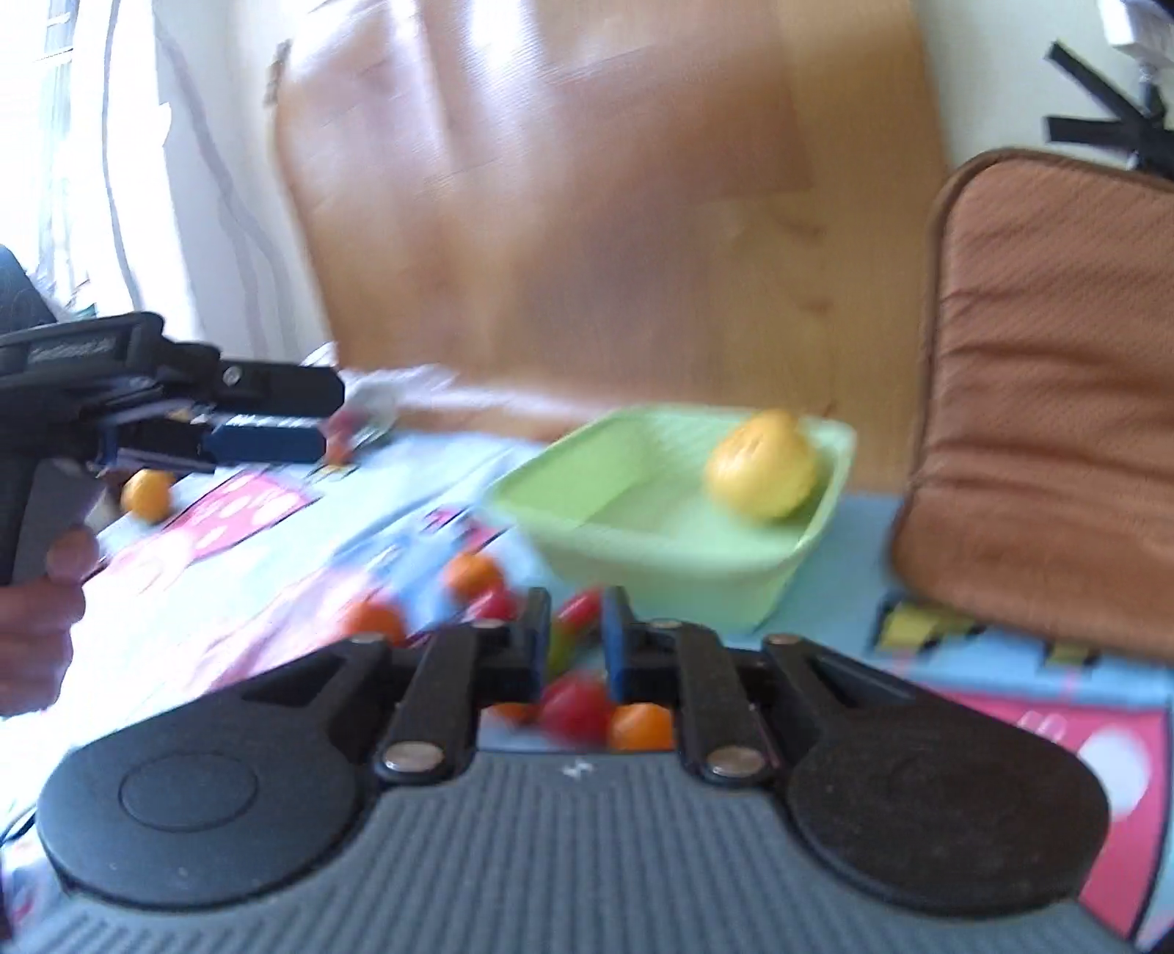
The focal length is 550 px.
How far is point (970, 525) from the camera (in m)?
0.258
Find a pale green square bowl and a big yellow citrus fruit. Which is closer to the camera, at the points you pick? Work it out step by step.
Pale green square bowl: at (659, 558), depth ~ 22.2 cm
Big yellow citrus fruit: at (763, 465), depth ~ 28.9 cm
Comparison: 22.2 < 28.9
Answer: pale green square bowl
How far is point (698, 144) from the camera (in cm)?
31.5
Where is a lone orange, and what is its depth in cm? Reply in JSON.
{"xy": [146, 492], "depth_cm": 46.2}
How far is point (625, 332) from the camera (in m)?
0.444
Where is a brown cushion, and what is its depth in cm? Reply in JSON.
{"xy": [1042, 395], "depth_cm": 24.8}
